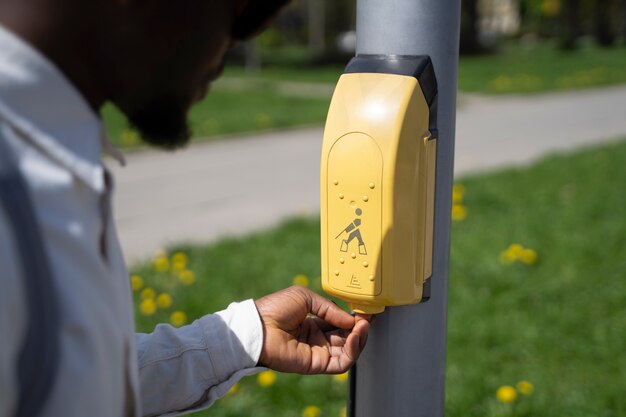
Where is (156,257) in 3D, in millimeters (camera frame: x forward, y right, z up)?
(4562, -880, -275)

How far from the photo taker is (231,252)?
4676 millimetres

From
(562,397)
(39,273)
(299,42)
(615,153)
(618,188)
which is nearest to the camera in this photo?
(39,273)

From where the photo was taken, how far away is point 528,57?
24891 mm

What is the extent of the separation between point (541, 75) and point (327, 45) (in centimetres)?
903

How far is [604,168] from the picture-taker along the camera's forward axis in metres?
6.52

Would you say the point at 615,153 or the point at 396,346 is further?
the point at 615,153

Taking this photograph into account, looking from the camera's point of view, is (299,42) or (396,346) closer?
(396,346)

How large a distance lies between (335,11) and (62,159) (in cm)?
2706

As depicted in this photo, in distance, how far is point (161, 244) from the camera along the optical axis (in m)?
5.20

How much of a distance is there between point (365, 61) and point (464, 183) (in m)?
4.97

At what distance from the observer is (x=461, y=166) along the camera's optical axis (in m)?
7.51

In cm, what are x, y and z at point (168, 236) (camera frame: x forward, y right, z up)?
(542, -96, -19)

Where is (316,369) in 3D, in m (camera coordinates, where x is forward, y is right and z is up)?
(1.45, 0.01, -0.29)

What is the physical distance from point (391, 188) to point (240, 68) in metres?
21.7

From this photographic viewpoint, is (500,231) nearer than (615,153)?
Yes

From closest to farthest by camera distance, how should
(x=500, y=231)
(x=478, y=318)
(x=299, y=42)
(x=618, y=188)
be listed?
(x=478, y=318) → (x=500, y=231) → (x=618, y=188) → (x=299, y=42)

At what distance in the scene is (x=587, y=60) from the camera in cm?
2189

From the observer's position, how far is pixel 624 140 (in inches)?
317

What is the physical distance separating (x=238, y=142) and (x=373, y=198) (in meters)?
8.22

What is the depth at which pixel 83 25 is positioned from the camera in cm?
90

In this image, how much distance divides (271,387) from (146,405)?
1.62 metres

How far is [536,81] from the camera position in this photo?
50.7ft
